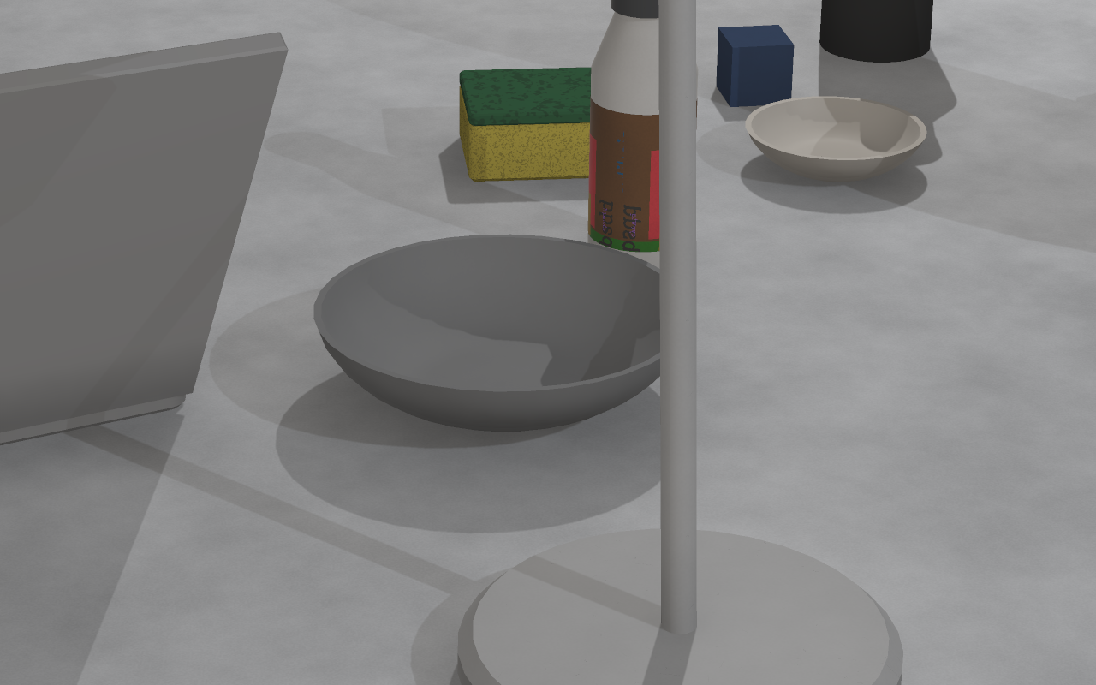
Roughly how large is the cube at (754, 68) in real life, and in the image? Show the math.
Actual size ≈ 4.2 cm
Edge pixels: (754, 26), (754, 105)
Size in pixels = 105 - 26 = 79 px
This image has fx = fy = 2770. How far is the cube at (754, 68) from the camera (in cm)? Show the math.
Distance from the camera = focal length * actual size / size in pixels = 2770 * 4.2 / 79 = 147.3 cm
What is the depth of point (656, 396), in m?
1.114
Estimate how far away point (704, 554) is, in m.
0.961
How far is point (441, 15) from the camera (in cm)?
154.8
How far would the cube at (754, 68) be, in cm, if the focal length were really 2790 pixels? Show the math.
Distance from the camera = focal length * actual size / size in pixels = 2790 * 4.2 / 79 = 148.3 cm
